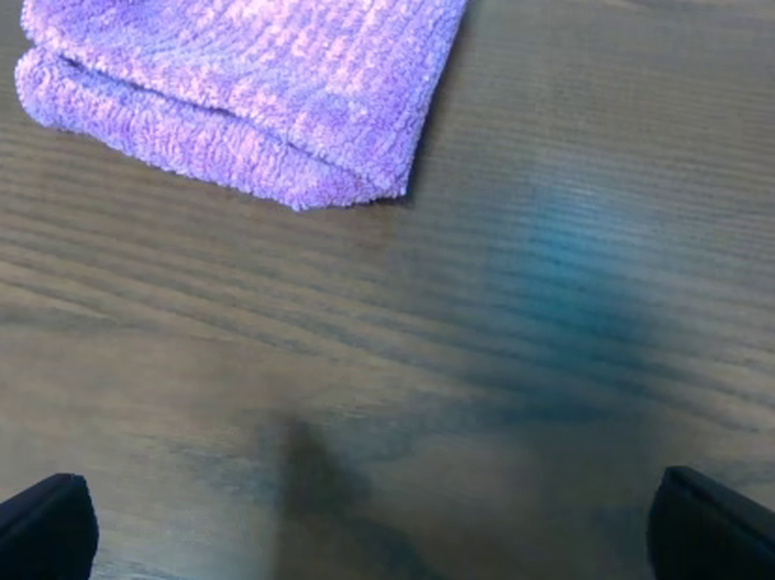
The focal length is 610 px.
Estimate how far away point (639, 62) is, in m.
0.243
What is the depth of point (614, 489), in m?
0.169
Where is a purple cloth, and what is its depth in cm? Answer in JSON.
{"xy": [240, 60], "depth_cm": 21.4}
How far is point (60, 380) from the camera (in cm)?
19.2
